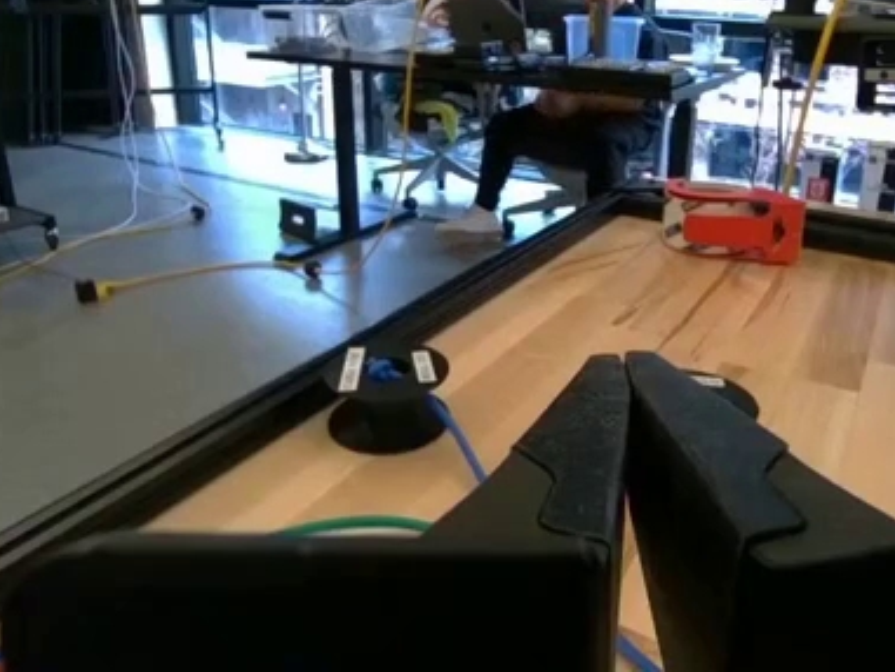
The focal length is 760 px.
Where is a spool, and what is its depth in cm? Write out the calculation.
Location: (384, 421)
Endpoints: (386, 346), (386, 454)
Span in the image = 454 - 346 = 108 px
Actual span ≈ 6.2 cm
Distance = focal length · actual span / span in the image = 760 · 6.2 / 108 = 43.6 cm
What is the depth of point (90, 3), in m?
4.313
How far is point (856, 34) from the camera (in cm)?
108.4
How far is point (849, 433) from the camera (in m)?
0.441
